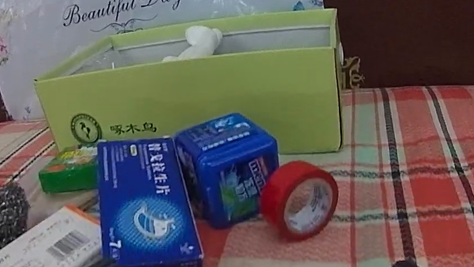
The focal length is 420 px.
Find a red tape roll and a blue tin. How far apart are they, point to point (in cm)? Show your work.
Red tape roll: at (301, 199), depth ≈ 24.3 cm
Blue tin: at (230, 173), depth ≈ 25.5 cm
Difference across the image ≈ 4.4 cm
Depth difference = 25.5 - 24.3 = 1.2 cm
Distance = sqrt(difference across the image^2 + depth difference^2) = sqrt(4.4^2 + 1.2^2) = 4.6 cm
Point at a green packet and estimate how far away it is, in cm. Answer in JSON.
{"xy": [67, 171], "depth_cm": 30.9}
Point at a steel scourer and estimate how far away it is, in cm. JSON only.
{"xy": [3, 215], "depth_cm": 25.2}
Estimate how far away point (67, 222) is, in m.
0.259
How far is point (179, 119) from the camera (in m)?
0.341
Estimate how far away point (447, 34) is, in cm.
41.3
